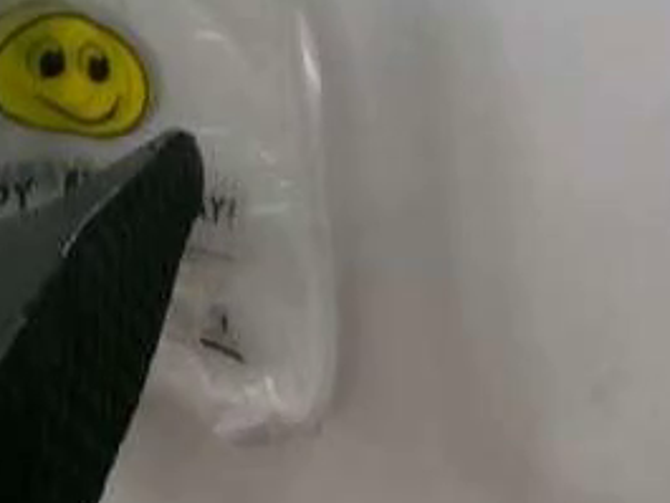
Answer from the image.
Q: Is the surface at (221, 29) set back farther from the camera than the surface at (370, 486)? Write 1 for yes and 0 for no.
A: 0
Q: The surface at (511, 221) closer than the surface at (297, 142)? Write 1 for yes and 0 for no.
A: 0
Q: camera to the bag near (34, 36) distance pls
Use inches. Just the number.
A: 20.6
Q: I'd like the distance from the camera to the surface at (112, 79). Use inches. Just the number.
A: 20.2
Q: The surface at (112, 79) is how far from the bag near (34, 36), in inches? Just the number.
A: 2.1
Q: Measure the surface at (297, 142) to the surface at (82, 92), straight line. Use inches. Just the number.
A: 6.0
